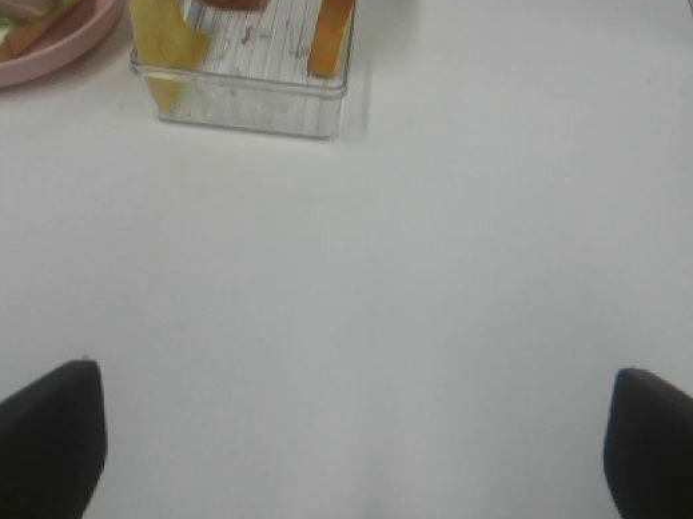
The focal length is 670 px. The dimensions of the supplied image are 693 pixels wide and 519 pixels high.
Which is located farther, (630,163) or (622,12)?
(622,12)

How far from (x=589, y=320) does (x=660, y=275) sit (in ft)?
0.196

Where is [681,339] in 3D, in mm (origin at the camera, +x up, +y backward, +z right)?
(-46, -386, 194)

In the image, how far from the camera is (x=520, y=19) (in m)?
0.515

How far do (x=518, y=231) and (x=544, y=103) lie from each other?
0.115 metres

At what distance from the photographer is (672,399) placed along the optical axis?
105 millimetres

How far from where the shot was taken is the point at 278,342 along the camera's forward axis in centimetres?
36.7

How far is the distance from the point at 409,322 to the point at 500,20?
272 mm

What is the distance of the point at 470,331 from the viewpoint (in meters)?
0.378

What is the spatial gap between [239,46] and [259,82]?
9.6 cm

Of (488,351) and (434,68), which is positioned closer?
(488,351)

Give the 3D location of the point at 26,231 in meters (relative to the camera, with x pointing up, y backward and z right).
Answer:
(0.016, -0.389, -0.183)

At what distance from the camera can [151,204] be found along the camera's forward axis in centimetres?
40.5

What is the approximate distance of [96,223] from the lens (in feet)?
1.298

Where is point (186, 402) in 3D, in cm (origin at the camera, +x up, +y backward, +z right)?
(-7.3, -34.7, -8.2)

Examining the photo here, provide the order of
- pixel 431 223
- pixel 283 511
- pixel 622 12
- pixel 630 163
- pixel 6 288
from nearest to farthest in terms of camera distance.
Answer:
pixel 283 511, pixel 6 288, pixel 431 223, pixel 630 163, pixel 622 12

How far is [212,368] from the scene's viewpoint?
357 millimetres

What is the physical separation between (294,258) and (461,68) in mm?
201

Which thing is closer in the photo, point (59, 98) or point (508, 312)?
point (508, 312)

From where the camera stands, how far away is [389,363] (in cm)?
36.5

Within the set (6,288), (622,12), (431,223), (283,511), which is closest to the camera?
(283,511)

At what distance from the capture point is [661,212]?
431mm

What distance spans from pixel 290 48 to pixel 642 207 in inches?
10.47
